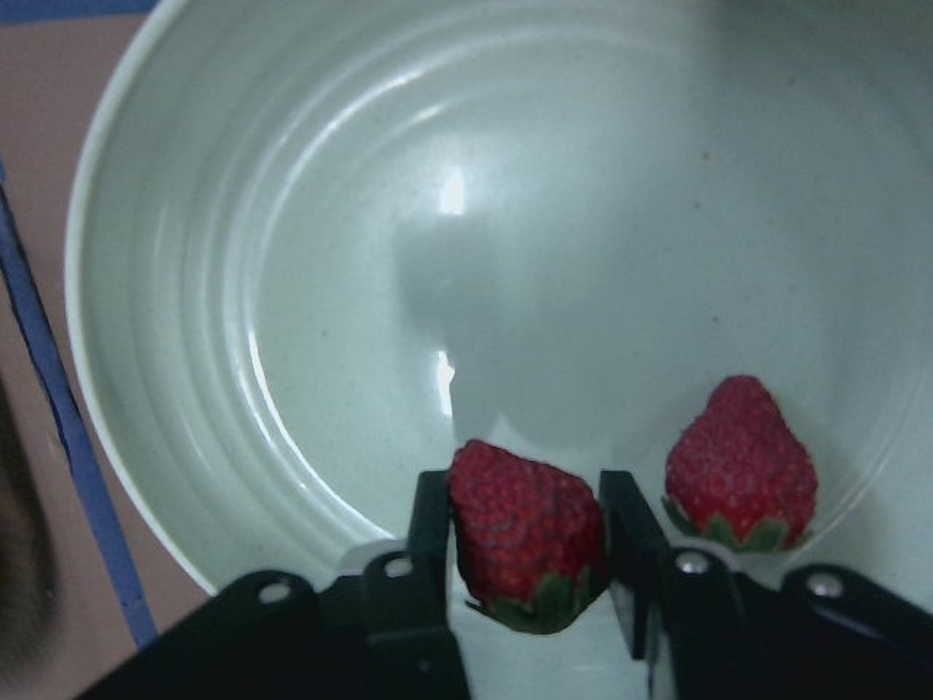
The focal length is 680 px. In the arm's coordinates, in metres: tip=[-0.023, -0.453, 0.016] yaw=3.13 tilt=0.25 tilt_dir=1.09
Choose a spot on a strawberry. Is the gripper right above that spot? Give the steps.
Strawberry: pixel (528, 530)
Where the gripper would land: (527, 513)
Gap right in the picture ≈ 0.002 m
Gap up in the picture ≈ 0.015 m (measured parallel to the ground, though from here the point appears below the landing spot)
Picture right, in the arm's axes = (cos(yaw), sin(yaw)) = (cos(3.13), sin(3.13)) = (-1.000, 0.012)
Picture up, in the arm's axes = (-sin(yaw), cos(yaw)) = (-0.012, -1.000)
Move = gap right × picture right + gap up × picture up = 0.002 × (-1.000, 0.012) + 0.015 × (-0.012, -1.000) = (-0.002, -0.015) m
Goal = tip + move = (-0.023, -0.453) + (-0.002, -0.015) = (-0.025, -0.468) m
Distance to move = √((-0.002)² + (-0.015)²) = 0.015 m
Lined up (within 0.02 m)? 0.015 < 0.02, so yes
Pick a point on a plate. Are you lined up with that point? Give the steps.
Plate: pixel (540, 277)
Where the gripper would land: (527, 513)
Gap right in the picture ≈ 0.002 m
Gap up in the picture ≈ 0.054 m
Picture right, in the arm's axes = (cos(yaw), sin(yaw)) = (cos(3.13), sin(3.13)) = (-1.000, 0.012)
Picture up, in the arm's axes = (-sin(yaw), cos(yaw)) = (-0.012, -1.000)
Move = gap right × picture right + gap up × picture up = 0.002 × (-1.000, 0.012) + 0.054 × (-0.012, -1.000) = (-0.003, -0.054) m
Goal = tip + move = (-0.023, -0.453) + (-0.003, -0.054) = (-0.026, -0.507) m
Distance to move = √((-0.003)² + (-0.054)²) = 0.054 m
Lined up (within 0.02 m)? 0.054 ≥ 0.02, so no
